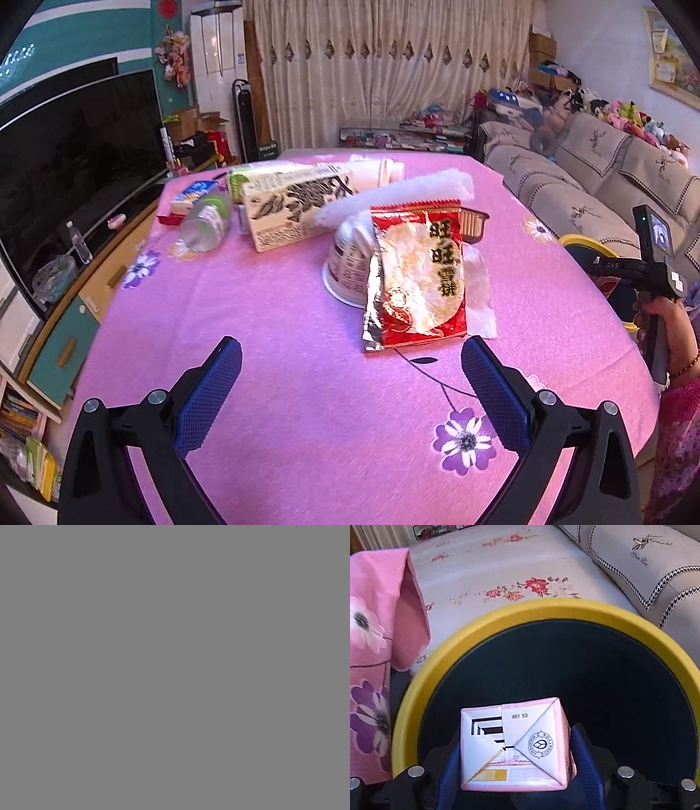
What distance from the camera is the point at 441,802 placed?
0.063 meters

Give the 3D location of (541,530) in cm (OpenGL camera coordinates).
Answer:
(13.5, 106.7, -150.8)

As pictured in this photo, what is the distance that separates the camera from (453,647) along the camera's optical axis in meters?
0.176

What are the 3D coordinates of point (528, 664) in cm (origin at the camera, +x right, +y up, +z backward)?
(0.3, 0.3, -22.2)

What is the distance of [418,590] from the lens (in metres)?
0.357

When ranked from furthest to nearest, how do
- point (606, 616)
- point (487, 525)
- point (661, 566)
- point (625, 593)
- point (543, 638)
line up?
1. point (487, 525)
2. point (625, 593)
3. point (661, 566)
4. point (543, 638)
5. point (606, 616)

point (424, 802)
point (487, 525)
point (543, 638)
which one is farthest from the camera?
point (487, 525)

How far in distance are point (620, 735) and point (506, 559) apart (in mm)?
1284

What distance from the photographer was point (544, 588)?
1017 millimetres

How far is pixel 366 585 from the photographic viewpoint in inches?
8.10

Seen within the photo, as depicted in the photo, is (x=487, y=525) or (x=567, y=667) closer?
(x=567, y=667)

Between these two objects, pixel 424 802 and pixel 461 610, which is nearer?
pixel 424 802

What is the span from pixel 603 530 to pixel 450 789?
1160mm

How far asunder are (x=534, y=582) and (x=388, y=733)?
104.1 cm

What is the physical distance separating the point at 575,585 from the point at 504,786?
1.057 m

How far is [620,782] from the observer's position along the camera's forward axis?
6.7 cm

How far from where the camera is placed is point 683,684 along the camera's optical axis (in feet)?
0.470

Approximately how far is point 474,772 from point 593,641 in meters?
0.158

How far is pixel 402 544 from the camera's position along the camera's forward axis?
6.791 feet

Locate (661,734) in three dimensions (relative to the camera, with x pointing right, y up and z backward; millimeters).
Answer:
(119, -57, -162)

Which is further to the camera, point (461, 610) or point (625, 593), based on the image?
point (461, 610)

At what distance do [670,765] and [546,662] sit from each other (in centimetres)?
15.2

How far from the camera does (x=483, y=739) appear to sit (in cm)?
9.7
